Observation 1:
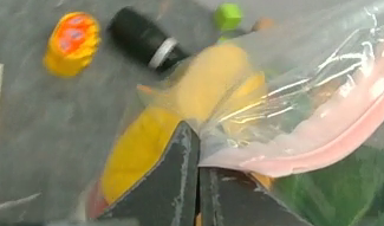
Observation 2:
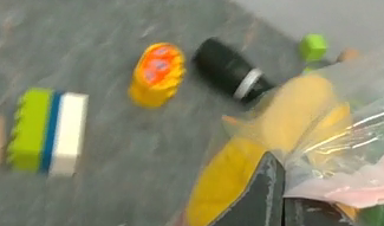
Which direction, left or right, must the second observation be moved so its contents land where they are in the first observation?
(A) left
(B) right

A

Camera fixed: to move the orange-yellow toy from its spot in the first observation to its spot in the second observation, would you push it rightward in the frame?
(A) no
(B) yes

B

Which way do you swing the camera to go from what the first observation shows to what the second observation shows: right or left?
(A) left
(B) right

A

